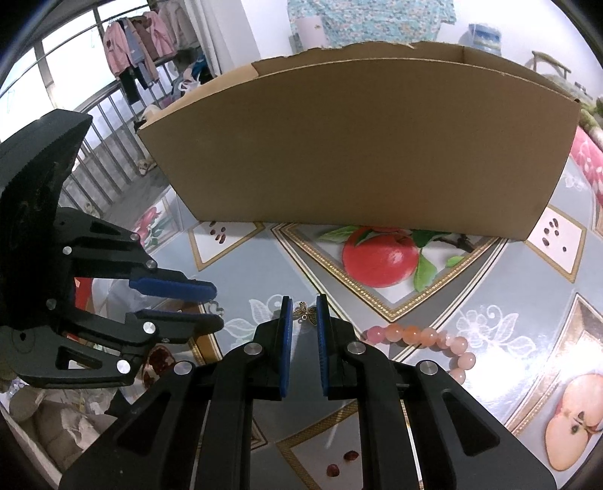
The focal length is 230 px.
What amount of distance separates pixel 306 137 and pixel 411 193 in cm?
7.1

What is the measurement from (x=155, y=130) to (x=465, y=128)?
206 mm

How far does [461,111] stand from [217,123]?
0.447ft

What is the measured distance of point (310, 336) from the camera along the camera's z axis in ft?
0.445

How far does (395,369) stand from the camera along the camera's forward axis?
2.60 inches

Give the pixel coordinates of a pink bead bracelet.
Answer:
[433, 339]

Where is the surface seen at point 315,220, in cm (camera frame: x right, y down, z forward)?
(0.6, -2.2, 18.1)

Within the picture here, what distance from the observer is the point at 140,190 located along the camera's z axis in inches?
61.00

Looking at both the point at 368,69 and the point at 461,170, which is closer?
the point at 368,69

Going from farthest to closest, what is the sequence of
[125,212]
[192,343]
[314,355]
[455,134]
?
[125,212] → [192,343] → [314,355] → [455,134]

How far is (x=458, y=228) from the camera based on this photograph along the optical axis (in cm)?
14.1

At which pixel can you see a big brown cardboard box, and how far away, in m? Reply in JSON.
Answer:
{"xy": [358, 151], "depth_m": 0.117}

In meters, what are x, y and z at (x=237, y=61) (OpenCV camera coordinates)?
(-0.500, -1.309, 1.175)

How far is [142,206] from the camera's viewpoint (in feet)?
4.418

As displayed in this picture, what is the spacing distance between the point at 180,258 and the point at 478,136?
0.851 ft

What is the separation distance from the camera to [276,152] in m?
0.133

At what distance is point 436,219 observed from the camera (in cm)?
14.1

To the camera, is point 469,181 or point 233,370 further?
point 469,181

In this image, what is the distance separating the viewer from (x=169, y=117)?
12.2 centimetres
